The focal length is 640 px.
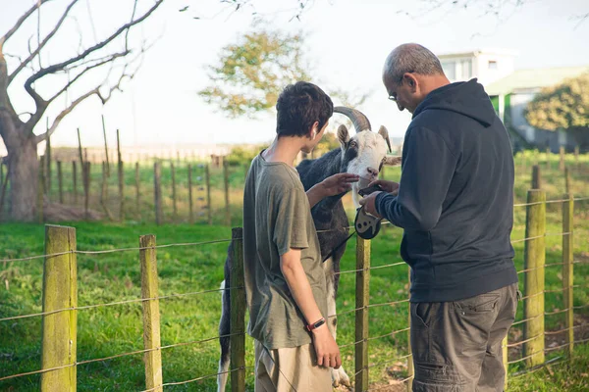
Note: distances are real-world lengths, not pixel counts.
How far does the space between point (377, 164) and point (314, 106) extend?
226cm

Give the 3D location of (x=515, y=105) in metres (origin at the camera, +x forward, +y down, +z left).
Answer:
(36.00, -5.11, -12.46)

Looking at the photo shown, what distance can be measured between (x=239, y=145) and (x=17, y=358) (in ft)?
84.1

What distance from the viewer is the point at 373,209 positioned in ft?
9.62

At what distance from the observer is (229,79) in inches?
1133

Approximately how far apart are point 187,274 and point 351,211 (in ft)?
30.2

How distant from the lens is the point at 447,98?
2654 millimetres

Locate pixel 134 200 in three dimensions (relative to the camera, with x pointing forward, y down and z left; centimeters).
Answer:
(1972, 14, 492)

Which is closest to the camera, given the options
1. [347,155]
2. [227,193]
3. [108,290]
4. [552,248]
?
[347,155]

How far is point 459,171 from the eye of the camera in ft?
8.54

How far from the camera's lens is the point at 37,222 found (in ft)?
54.6

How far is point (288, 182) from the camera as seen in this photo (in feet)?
8.74

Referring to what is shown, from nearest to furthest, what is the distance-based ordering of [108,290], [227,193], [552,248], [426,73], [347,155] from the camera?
[426,73] → [347,155] → [108,290] → [552,248] → [227,193]

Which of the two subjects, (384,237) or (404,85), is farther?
(384,237)

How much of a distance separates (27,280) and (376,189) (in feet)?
20.7

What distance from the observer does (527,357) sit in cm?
572

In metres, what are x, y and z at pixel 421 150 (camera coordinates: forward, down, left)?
(2.53, -0.18, -0.50)

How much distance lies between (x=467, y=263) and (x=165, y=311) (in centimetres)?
531

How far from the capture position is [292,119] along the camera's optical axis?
2.75 metres

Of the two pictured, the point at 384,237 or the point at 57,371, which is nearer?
the point at 57,371

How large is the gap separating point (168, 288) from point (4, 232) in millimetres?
7259

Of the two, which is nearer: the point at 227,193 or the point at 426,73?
the point at 426,73

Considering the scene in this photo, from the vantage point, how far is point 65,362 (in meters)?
2.94
